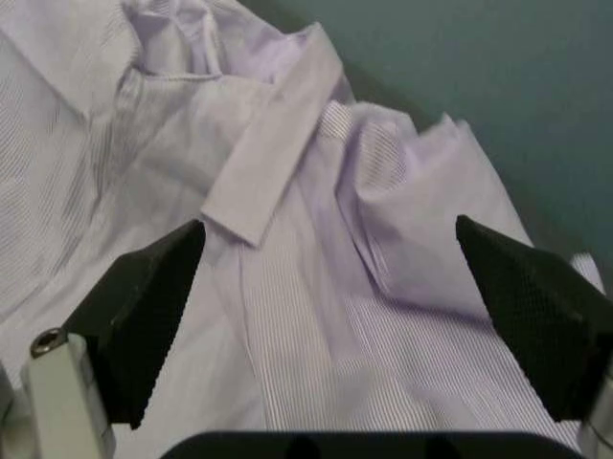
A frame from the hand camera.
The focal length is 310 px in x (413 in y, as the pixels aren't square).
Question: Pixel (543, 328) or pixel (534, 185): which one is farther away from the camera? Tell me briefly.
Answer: pixel (534, 185)

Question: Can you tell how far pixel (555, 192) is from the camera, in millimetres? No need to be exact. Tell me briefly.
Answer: Estimated at 428mm.

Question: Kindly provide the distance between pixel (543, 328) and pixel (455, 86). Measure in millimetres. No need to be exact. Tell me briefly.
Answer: My estimate is 446mm.

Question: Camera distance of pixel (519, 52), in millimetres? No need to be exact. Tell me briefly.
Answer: Approximately 394mm.

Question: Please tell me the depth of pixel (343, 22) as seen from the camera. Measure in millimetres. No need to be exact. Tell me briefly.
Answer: Close to 520mm.

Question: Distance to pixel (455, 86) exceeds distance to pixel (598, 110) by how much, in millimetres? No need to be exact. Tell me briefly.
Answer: 83mm behind.

